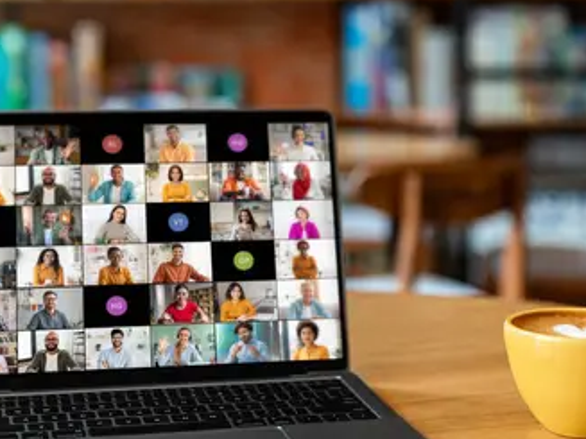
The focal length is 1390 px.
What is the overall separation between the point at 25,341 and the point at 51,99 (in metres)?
3.09

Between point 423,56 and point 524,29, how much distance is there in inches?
12.5

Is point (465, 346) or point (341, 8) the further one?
point (341, 8)

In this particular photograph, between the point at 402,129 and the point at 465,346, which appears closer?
the point at 465,346

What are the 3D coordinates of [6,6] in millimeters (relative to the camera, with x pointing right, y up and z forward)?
(-891, 663, 4329)

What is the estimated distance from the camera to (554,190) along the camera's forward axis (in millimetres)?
4459

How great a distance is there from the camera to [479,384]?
1124 mm

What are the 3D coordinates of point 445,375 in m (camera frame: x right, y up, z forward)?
(0.13, -0.13, 1.16)

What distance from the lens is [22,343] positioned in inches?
42.4

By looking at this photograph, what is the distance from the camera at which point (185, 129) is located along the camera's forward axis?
1149 mm

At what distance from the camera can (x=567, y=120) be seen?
4.32m

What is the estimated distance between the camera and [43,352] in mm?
1081

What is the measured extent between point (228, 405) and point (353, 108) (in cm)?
332

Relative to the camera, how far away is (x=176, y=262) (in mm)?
1124

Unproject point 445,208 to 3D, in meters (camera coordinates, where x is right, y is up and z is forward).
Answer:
(0.29, 0.02, 2.68)

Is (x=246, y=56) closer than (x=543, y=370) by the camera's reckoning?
No

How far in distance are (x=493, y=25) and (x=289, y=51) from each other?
65 cm

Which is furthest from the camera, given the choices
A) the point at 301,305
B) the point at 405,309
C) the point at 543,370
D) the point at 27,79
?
the point at 27,79

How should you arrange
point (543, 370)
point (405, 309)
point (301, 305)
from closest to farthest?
point (543, 370), point (301, 305), point (405, 309)

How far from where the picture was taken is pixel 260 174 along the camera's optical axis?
1.15 meters

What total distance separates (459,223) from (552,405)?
1772mm

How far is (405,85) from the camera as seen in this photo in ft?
14.0
